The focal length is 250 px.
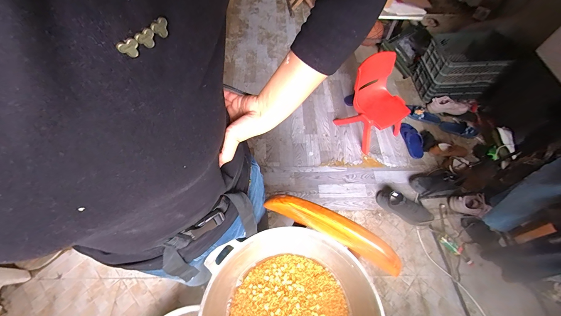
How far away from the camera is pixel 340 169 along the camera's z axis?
1551 mm

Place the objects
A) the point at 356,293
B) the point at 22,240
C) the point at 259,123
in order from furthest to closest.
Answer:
the point at 356,293, the point at 259,123, the point at 22,240

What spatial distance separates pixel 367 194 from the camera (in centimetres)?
146.2

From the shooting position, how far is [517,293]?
3.584 feet

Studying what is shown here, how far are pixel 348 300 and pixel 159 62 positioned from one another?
67.3cm

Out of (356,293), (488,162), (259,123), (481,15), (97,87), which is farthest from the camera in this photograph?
(481,15)

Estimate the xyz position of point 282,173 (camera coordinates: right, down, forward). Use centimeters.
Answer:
(1.2, 9.8, 154.2)

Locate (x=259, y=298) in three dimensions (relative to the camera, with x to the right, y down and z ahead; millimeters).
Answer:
(-54, 361, 632)

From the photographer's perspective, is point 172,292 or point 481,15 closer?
point 172,292

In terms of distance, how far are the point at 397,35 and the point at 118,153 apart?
239.3 cm

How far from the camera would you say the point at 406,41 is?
6.648ft

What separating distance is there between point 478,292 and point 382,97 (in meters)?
1.107

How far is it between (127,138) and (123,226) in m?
0.121

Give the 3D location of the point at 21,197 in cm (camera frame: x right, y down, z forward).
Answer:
(-17.7, 2.7, 16.8)

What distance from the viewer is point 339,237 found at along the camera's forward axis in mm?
578

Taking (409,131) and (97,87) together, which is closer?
(97,87)

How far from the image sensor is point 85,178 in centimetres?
18.3

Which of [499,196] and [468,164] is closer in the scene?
[499,196]

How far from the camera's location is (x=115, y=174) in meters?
0.193

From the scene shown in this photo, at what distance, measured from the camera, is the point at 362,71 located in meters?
1.387

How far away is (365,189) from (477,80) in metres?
1.043

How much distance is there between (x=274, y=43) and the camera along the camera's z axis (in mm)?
2208

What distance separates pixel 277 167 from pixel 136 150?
1.374 metres
